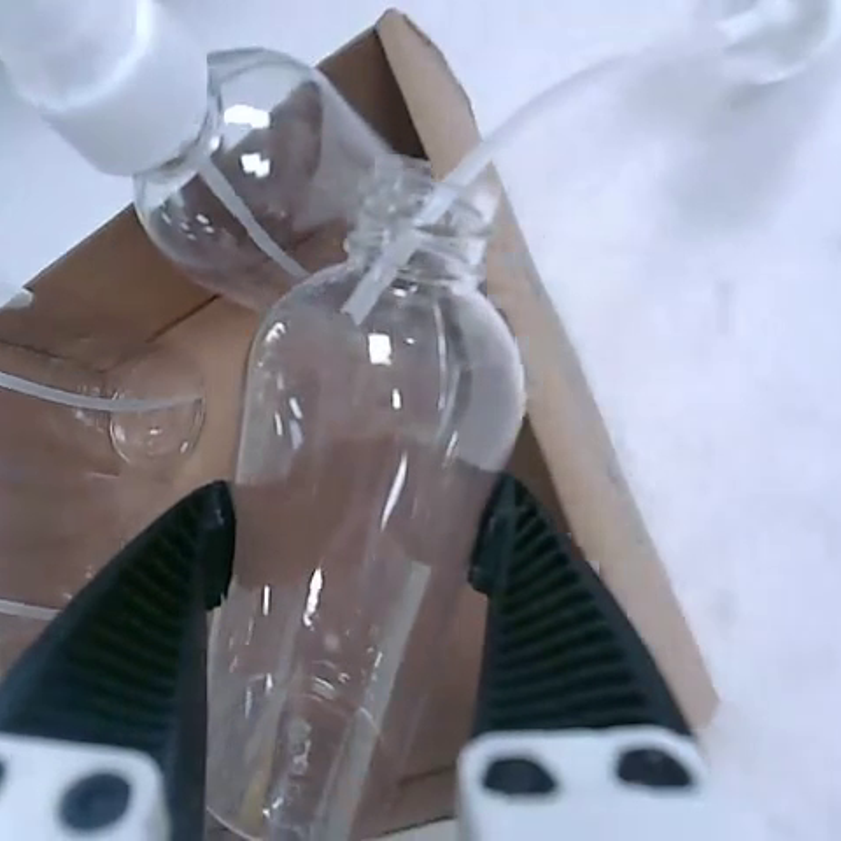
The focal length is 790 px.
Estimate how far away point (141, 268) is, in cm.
22.6
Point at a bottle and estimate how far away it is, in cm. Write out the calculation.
Location: (379, 421)
Edge pixels: (235, 487), (476, 520)
Apparent size = sqrt((476 - 235)**2 + (520 - 487)**2) = 243 px
Actual size ~ 4.0 cm
Distance = focal length * actual size / apparent size = 790 * 4.0 / 243 = 13.0 cm
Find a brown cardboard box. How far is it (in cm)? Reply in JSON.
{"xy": [130, 305], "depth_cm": 24.0}
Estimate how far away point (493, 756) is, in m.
0.078
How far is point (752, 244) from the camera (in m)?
0.177
